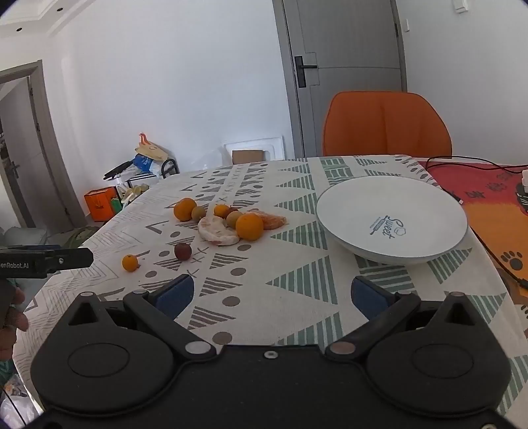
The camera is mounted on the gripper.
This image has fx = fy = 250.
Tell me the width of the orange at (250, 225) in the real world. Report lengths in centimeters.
About 3.8cm, judging by the image.
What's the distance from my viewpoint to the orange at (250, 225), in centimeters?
32.8cm or so.
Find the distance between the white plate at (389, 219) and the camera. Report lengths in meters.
The camera is 0.321m from the white plate at (389, 219).
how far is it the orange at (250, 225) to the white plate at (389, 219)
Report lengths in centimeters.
Somewhere around 19.5cm.
